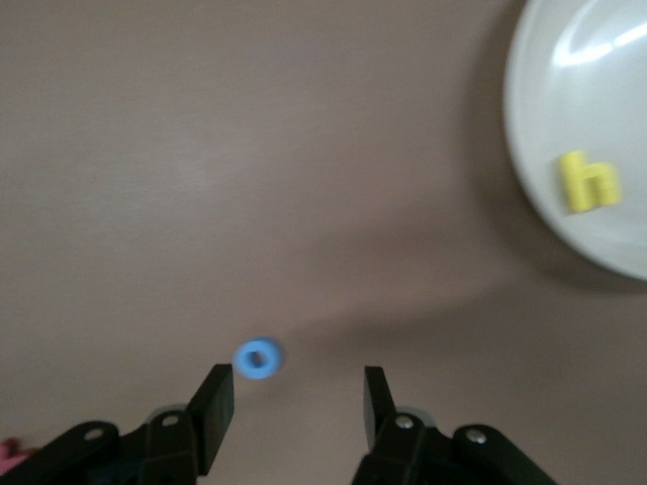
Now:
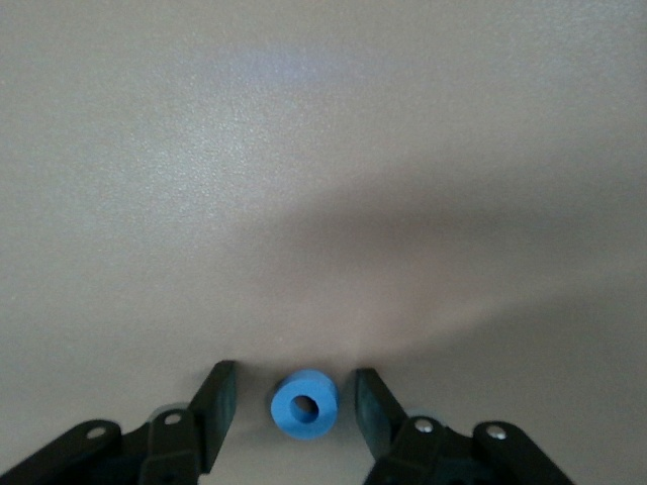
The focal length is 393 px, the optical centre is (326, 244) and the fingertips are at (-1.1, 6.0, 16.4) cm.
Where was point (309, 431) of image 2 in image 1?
[260, 373]
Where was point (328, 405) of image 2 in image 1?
[271, 356]
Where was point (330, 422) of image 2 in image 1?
[274, 369]
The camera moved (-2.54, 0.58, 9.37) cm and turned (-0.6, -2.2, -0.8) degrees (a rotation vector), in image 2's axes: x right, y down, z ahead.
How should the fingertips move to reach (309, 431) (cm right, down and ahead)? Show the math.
Same point in image 1: (260, 373)
Lens distortion: small
Without the rotation = (260, 373) rotated by (0.6, 2.2, 0.8) degrees = (274, 367)
Shift in y = 367 - 431 = -64 px
Pixels from centre = 367 - 244 = 123 px
Depth = (focal length × move down - pixels from centre × move ahead) / shift = (393 × 0.58 - 123 × 9.37) / (-64) = (227.94 - 1152.51) / (-64) = -924.57 / (-64) = 14.4 cm
Right of the camera = (x - centre x) × depth / focal length = (309 - 326) × 14.4 / 393 = -0.6 cm
Down from the camera = (y - centre y) × depth / focal length = (431 - 244) × 14.4 / 393 = 6.9 cm
Offset = (right, down, depth) - fingertips = (-0.6, 6.9, 14.4) - (-1.1, 6.0, 16.4) = (0.5, 0.9, -2.0) cm
Between the fingers? yes
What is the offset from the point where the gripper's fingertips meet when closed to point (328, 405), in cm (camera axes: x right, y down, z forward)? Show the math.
Same point in image 1: (271, 356)
Lens distortion: small
Without the rotation = (271, 356) rotated by (0.6, 2.2, 0.8) degrees = (285, 350)
Shift in y = 350 - 405 = -55 px
Pixels from centre = 350 - 244 = 106 px
Depth = (focal length × move down - pixels from centre × move ahead) / shift = (393 × 0.58 - 106 × 9.37) / (-55) = (227.94 - 993.22) / (-55) = -765.28 / (-55) = 13.9 cm
Right of the camera = (x - centre x) × depth / focal length = (328 - 326) × 13.9 / 393 = 0.1 cm
Down from the camera = (y - centre y) × depth / focal length = (405 - 244) × 13.9 / 393 = 5.7 cm
Offset = (right, down, depth) - fingertips = (0.1, 5.7, 13.9) - (-1.1, 6.0, 16.4) = (1.2, -0.3, -2.5) cm
Between the fingers? yes
